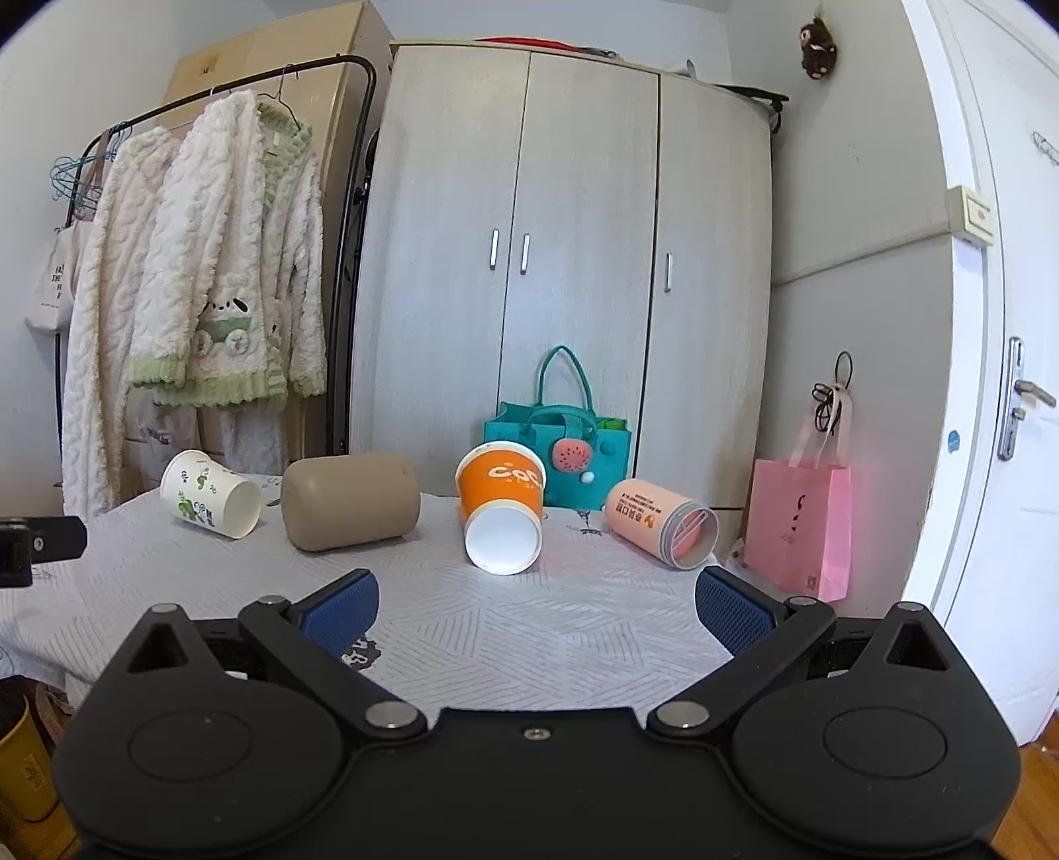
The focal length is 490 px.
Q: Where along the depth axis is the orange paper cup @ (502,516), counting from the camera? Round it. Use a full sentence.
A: From the lens, the orange paper cup @ (502,516) is about 37 cm away.
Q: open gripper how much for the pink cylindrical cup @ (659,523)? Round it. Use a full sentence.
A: The width of the pink cylindrical cup @ (659,523) is 6 cm.
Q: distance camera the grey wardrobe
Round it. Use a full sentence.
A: Relative to the camera, the grey wardrobe sits at a depth of 109 cm.
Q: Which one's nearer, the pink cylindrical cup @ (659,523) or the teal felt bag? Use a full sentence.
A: The pink cylindrical cup @ (659,523) and the teal felt bag differ in depth, and the closer of them is the pink cylindrical cup.
